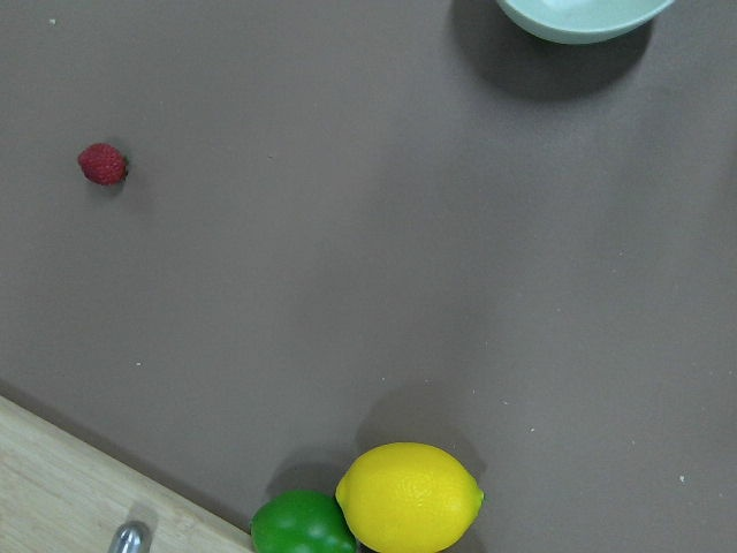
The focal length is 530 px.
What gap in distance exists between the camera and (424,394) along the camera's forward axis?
375mm

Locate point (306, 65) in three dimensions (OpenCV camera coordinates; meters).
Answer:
(-0.047, -0.156, 0.397)

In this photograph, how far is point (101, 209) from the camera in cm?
42.1

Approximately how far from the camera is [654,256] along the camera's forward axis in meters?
0.352

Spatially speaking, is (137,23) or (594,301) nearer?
(594,301)

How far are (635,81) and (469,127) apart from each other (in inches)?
4.45

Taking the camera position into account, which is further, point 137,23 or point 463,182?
point 137,23

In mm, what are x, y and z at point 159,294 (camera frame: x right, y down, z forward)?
(-162, 15, 411)

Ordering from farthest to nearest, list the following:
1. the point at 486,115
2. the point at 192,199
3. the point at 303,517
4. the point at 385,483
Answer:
1. the point at 192,199
2. the point at 486,115
3. the point at 303,517
4. the point at 385,483

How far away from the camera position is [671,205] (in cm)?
35.2

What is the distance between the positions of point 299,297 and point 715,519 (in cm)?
31.3

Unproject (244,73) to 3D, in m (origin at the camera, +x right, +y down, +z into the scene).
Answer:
(-0.095, -0.153, 0.405)

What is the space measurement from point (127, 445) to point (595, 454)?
1.126 ft

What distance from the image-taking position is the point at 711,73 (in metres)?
0.350

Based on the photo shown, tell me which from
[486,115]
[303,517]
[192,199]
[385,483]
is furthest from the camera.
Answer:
[192,199]

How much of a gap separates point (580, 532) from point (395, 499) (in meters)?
0.137

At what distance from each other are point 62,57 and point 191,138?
0.136m

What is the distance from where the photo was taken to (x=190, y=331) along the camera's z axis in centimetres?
40.6

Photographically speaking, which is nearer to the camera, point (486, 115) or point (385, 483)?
point (385, 483)

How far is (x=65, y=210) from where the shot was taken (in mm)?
427

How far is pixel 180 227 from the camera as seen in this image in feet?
1.344

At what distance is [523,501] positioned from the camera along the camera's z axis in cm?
36.2

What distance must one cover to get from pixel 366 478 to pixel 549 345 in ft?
0.494
